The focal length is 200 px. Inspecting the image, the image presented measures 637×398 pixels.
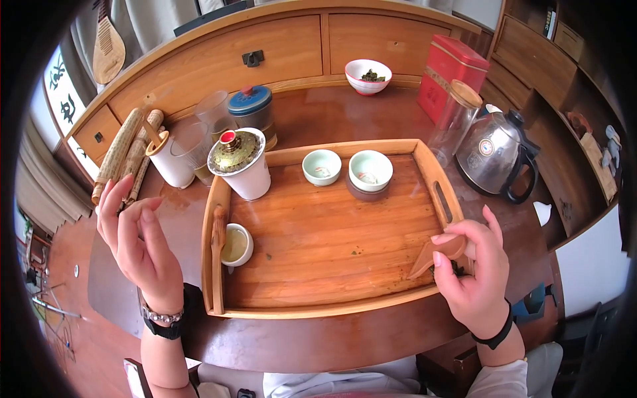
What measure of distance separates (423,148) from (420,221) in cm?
12.6

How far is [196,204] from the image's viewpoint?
1.045 ft

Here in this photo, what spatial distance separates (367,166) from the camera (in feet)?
0.921

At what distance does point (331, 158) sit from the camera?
0.320m

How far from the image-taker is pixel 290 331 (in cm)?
22.2

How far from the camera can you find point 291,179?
0.326 meters

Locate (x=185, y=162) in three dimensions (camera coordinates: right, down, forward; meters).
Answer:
(-0.230, -0.070, 0.273)

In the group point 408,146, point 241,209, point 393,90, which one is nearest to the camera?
point 241,209

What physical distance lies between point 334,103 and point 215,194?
0.334m

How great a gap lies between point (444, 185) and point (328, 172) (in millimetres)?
183

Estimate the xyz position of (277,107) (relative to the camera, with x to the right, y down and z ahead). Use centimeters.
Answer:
(-11.4, -23.5, 43.6)

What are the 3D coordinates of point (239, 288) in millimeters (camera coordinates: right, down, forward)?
(-115, 112, 241)

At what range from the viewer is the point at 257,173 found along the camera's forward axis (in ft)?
0.881

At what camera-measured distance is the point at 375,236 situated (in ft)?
0.892

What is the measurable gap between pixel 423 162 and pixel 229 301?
368 mm

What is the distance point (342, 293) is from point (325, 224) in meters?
0.098

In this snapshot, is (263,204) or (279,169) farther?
(279,169)

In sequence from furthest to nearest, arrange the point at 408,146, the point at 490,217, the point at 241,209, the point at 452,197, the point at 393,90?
the point at 393,90
the point at 408,146
the point at 241,209
the point at 452,197
the point at 490,217

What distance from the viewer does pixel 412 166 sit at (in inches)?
13.03

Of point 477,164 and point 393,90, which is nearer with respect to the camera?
point 477,164

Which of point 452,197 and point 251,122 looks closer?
point 452,197

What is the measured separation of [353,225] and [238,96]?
275 millimetres

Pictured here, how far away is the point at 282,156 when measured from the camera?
0.321 meters
